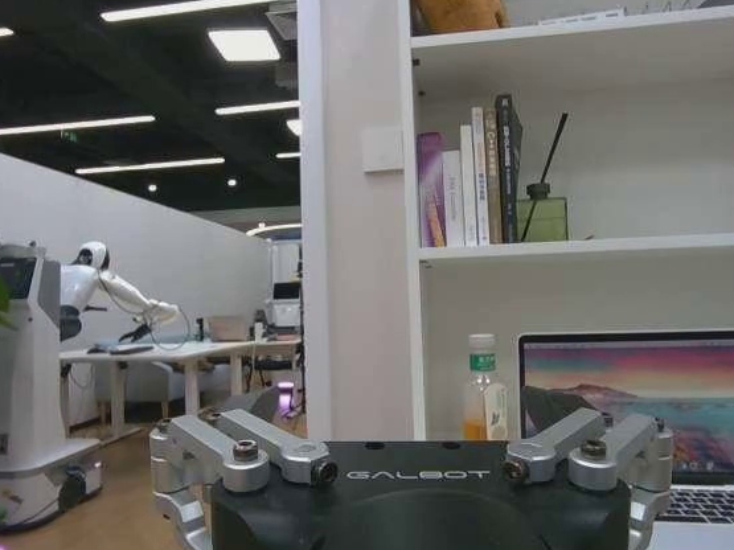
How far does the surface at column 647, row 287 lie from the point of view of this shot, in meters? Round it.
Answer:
about 0.99 m
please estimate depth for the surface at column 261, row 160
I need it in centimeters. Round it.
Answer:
about 742 cm
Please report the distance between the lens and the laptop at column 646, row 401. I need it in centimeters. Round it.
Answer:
about 66 cm
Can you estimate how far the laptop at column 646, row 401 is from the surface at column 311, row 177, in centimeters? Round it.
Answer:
about 76 cm
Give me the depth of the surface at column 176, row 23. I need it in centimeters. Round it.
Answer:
about 534 cm
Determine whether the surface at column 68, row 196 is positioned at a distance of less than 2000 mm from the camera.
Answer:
no
